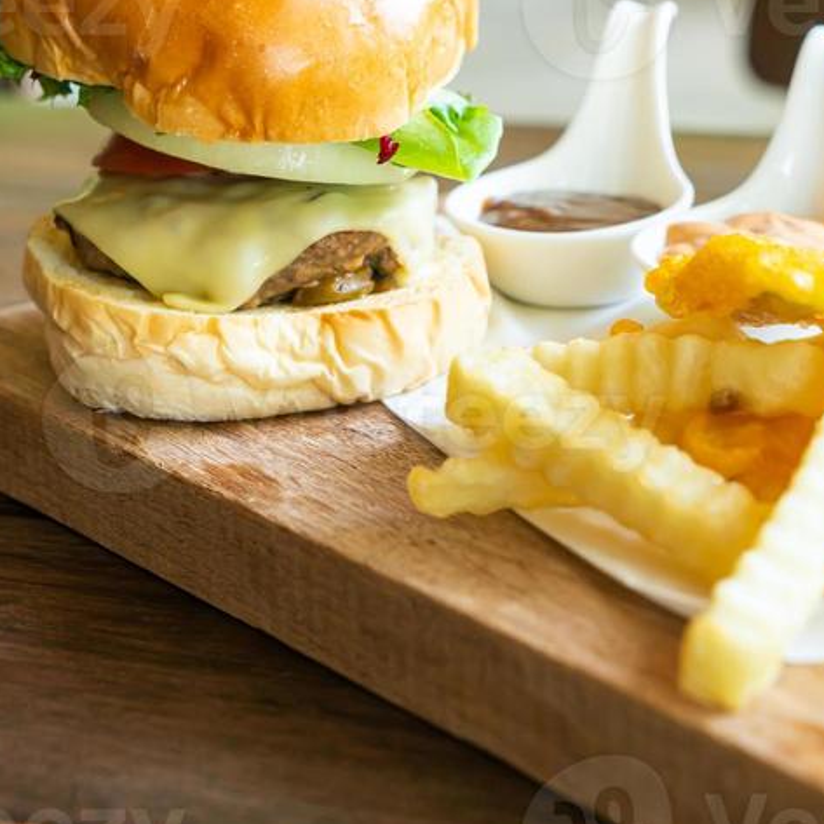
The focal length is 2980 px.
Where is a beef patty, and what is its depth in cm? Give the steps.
Location: (298, 277)
Edges: (79, 260), (396, 274)
Apparent size = √((396 − 79)² + (274 − 260)²) = 317 px
Actual size ≈ 6.8 cm
Distance from the camera = focal length × actual size / apparent size = 2980 × 6.8 / 317 = 63.9 cm
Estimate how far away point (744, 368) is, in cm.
54.0
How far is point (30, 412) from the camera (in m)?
0.622
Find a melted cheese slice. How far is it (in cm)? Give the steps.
Location: (237, 229)
Edges: (63, 218), (432, 218)
Apparent size = 432 − 63 = 369 px
Actual size ≈ 7.8 cm
Distance from the camera = focal length × actual size / apparent size = 2980 × 7.8 / 369 = 63.0 cm
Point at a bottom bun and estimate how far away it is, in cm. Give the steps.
Location: (251, 340)
Edges: (49, 340), (481, 337)
Apparent size = √((481 − 49)² + (340 − 337)²) = 432 px
Actual size ≈ 8.9 cm
Distance from the camera = focal length × actual size / apparent size = 2980 × 8.9 / 432 = 61.4 cm
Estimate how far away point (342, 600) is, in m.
0.548
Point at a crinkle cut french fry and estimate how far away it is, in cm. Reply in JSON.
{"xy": [817, 488], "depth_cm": 49.9}
